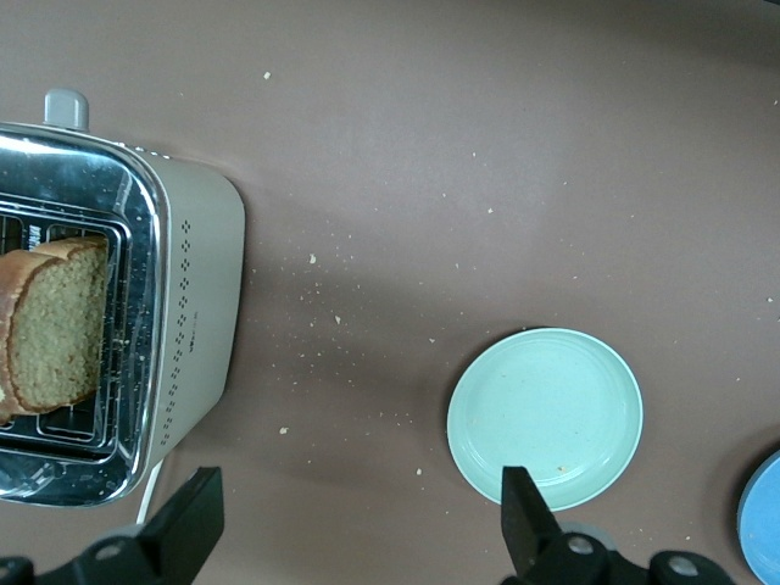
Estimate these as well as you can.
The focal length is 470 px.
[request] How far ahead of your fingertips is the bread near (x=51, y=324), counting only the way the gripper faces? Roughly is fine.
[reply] ~12 cm
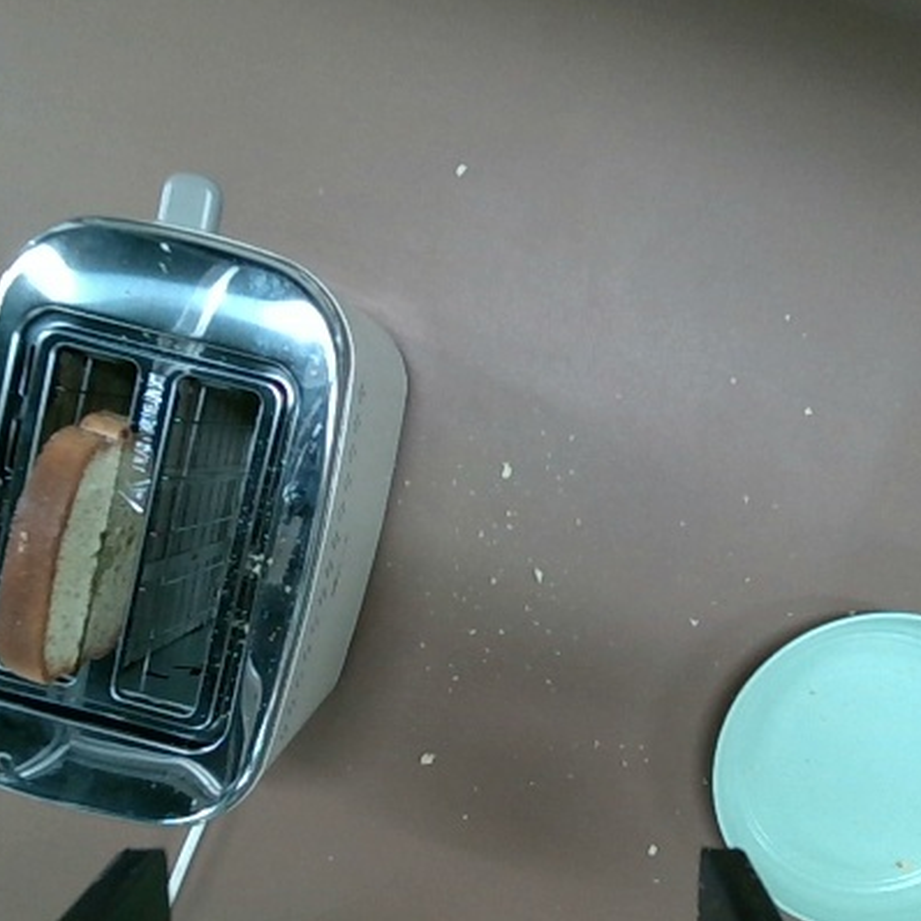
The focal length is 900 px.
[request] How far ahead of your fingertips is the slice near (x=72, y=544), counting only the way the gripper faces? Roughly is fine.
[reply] ~17 cm
